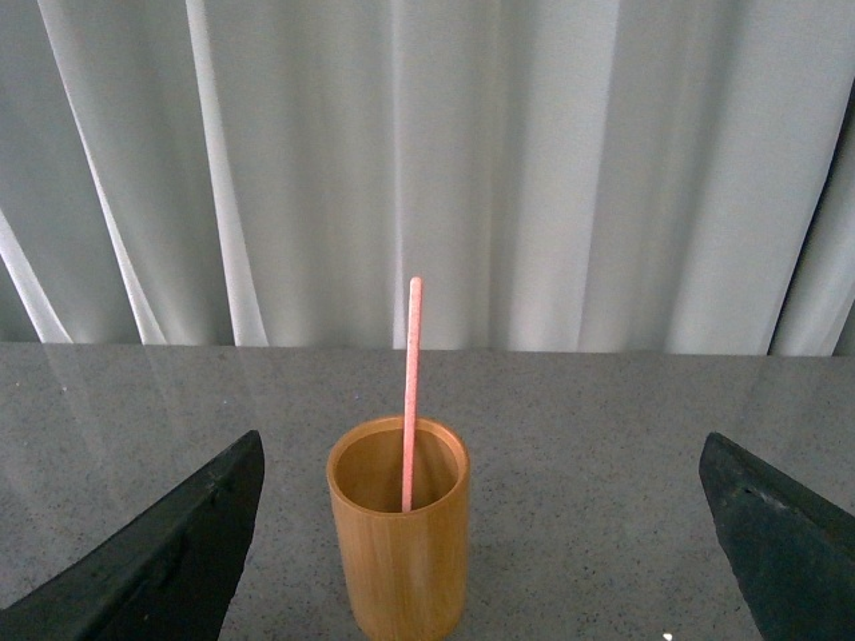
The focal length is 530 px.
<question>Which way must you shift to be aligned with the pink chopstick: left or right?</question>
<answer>Left.</answer>
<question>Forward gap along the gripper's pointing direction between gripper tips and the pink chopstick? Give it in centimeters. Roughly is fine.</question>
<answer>21 cm.</answer>
